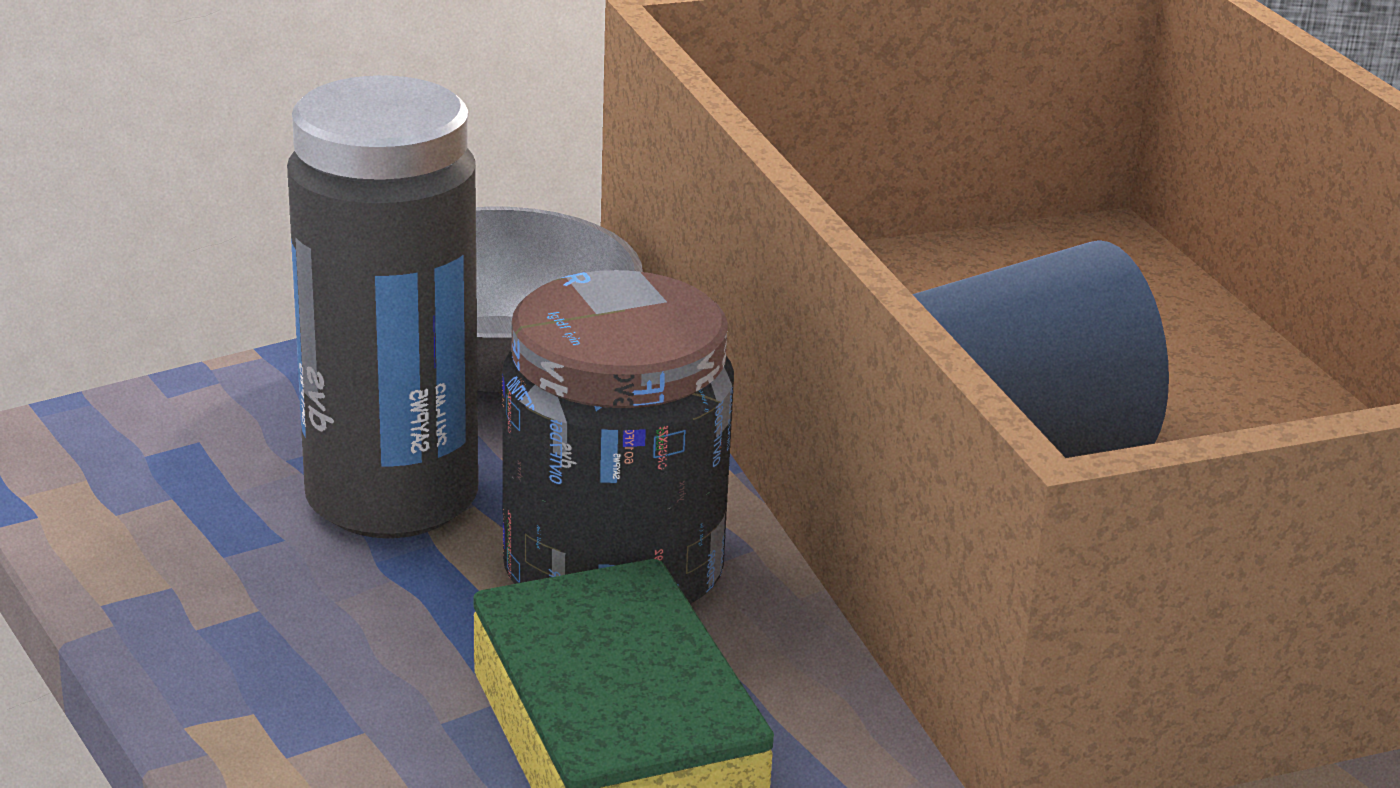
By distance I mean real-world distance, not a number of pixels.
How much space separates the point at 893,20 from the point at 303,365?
0.318 metres

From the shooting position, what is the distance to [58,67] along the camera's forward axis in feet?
3.879

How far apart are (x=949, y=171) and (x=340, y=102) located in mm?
344

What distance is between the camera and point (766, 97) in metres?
0.943

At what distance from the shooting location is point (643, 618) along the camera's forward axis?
2.277 ft

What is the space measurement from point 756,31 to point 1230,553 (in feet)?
1.210

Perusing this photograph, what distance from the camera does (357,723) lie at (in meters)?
0.694

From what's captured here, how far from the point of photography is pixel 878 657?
73.0cm

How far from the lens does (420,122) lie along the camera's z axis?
2.360ft

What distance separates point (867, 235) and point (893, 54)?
84 millimetres

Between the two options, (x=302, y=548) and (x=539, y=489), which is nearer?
(x=539, y=489)

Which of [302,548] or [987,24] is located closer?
[302,548]

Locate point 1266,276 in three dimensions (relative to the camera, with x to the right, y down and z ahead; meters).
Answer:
(0.233, -0.048, 0.938)

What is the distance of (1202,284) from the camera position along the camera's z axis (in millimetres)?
971

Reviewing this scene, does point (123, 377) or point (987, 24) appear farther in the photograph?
point (123, 377)

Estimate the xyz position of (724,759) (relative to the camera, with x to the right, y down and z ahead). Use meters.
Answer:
(0.007, 0.103, 0.644)

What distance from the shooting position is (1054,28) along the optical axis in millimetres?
975
